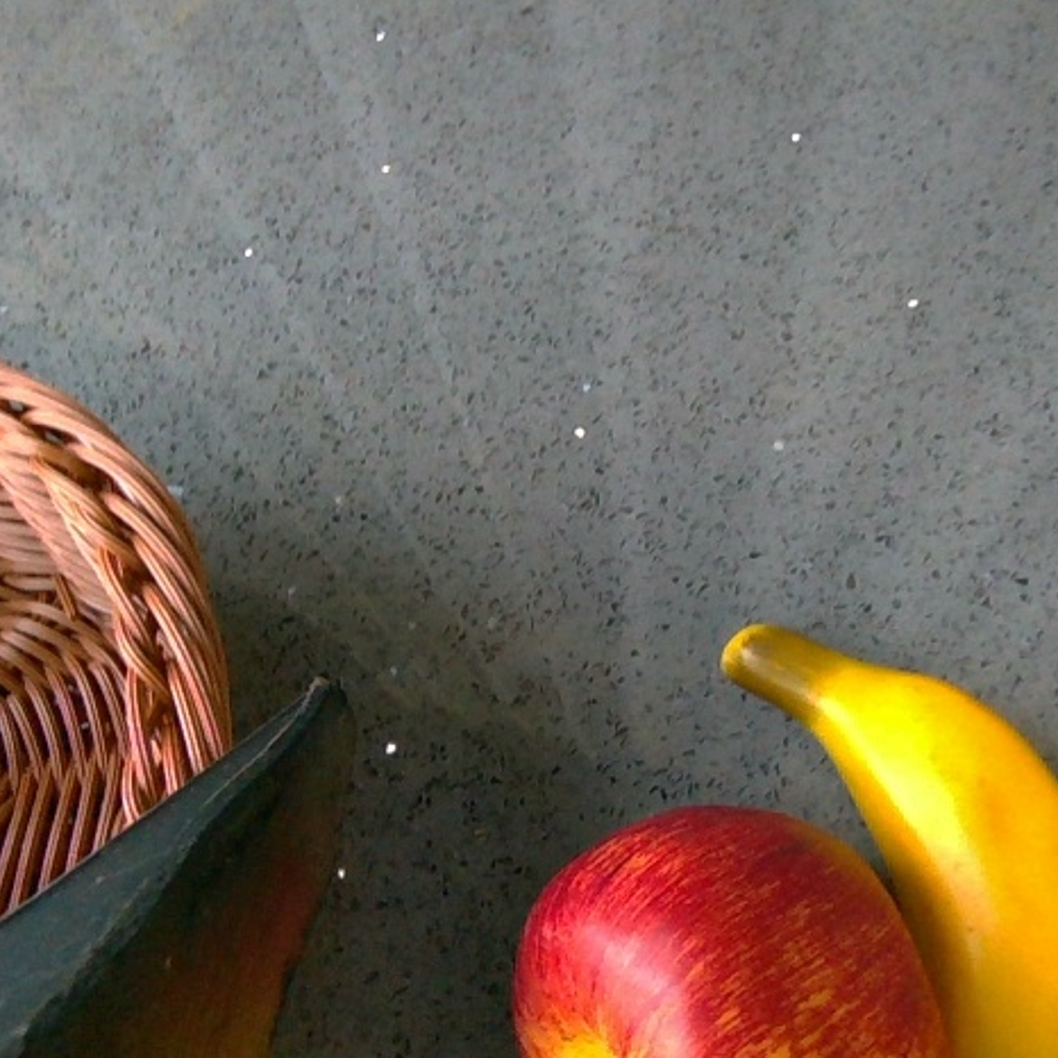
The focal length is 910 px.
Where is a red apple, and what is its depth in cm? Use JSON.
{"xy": [714, 931], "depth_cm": 13.7}
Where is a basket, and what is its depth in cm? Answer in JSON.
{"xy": [64, 643], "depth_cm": 22.6}
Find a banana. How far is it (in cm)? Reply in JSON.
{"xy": [1002, 886], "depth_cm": 17.4}
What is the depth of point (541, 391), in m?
0.27
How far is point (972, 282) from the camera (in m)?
0.28
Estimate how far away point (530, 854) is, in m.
0.21
